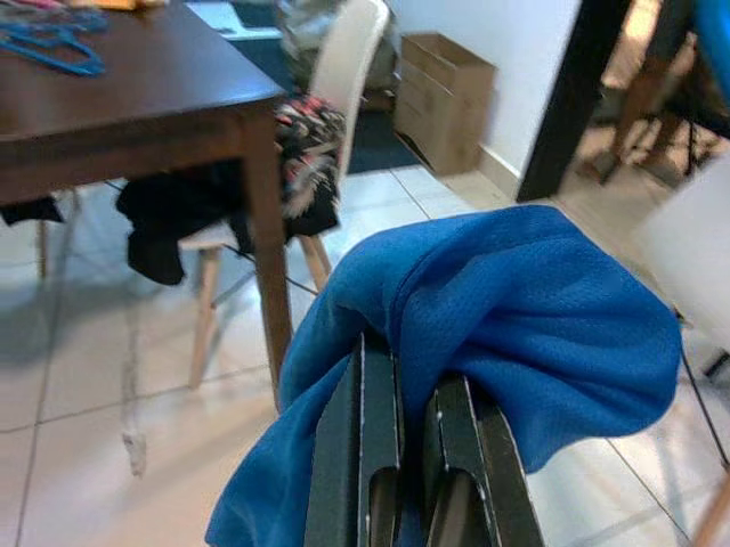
How much more distant than the cloth @ (502, 319) is point (134, 362)? [centimeters]
102.5 cm

Report the point-to-point distance between the cloth @ (502, 319) and point (561, 246). [centimeters]
1.8 cm

I need to know: is point (210, 222) nearer the camera than point (629, 409) is? (yes/no)
no

What is the depth value of point (585, 408)? [centimeters]
9.1 cm

Is the camera closer to point (561, 246) than to point (64, 414)? (yes/no)
yes

